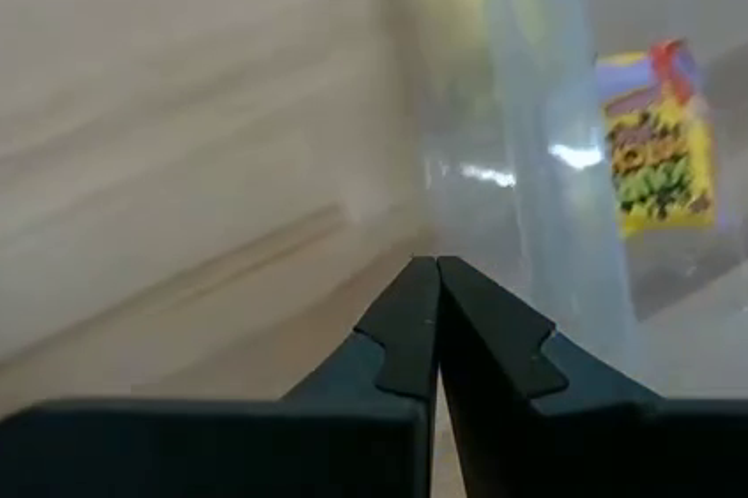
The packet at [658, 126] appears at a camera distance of 250 mm.
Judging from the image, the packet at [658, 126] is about 78 mm long.
